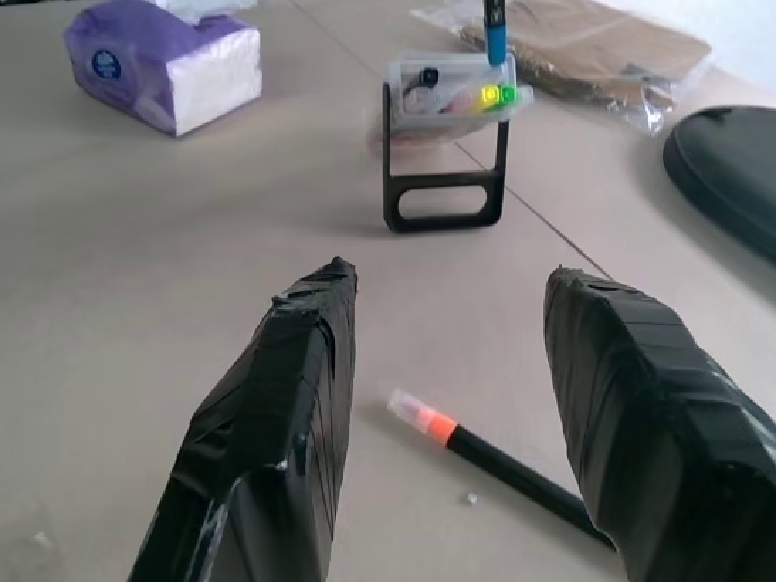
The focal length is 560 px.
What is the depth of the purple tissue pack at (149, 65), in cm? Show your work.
Actual size: about 13.4 cm
Edge pixels: (67, 50), (260, 87)
Apparent size = sqrt((260 - 67)^2 + (87 - 50)^2) = 197 px
Depth = focal length * actual size / apparent size = 560 * 13.4 / 197 = 38.1 cm
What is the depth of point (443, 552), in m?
0.200
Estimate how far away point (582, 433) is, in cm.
7.9
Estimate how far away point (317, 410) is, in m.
0.065
